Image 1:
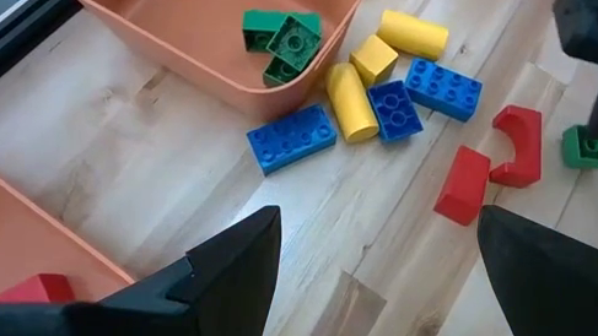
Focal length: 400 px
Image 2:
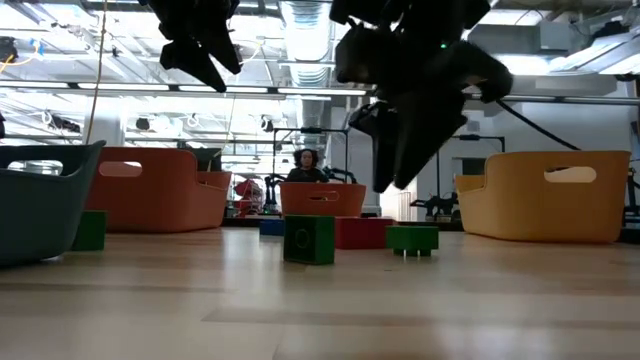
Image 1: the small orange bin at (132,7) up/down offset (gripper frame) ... Up by 2.4 inches
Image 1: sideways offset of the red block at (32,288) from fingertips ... Left by 8.1 inches
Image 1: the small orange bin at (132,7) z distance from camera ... 13.8 inches
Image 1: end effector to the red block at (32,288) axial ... 4.2 inches
